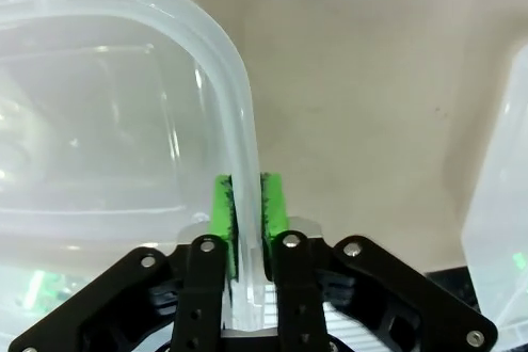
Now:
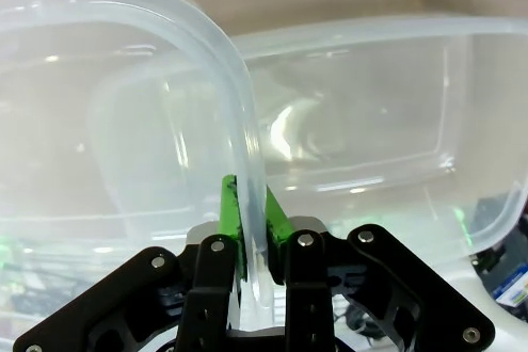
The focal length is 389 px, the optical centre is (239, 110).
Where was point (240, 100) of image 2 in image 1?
moved
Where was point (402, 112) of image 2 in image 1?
out of view
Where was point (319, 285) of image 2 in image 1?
on the gripper
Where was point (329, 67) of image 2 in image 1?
out of view
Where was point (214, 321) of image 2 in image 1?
on the gripper
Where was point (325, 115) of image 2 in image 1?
out of view
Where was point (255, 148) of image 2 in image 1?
moved
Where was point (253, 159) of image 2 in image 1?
moved
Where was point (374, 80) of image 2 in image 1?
out of view
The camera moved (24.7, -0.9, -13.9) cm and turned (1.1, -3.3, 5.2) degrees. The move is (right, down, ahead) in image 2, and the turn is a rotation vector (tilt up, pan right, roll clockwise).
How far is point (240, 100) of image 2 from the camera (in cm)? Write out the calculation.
Match in image 1: it moved, so can't triangulate
Estimated depth ~ 12.7 cm
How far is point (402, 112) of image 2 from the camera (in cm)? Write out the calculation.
Match in image 1: out of view, so can't triangulate
Estimated depth ~ 33.6 cm
